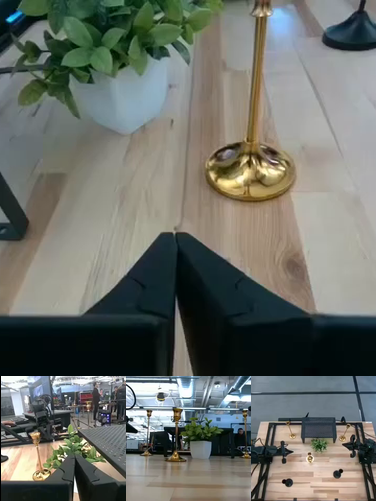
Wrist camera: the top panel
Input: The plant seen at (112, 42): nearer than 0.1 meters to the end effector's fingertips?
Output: No
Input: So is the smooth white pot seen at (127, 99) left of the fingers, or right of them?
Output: Left, that's it.
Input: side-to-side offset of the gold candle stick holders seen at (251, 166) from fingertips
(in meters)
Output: Close to 0.069 meters to the right.
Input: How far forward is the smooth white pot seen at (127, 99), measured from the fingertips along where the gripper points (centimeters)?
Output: The smooth white pot seen at (127, 99): 21.6 centimeters.
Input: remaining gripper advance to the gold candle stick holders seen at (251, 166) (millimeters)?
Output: Approx. 149 millimeters.
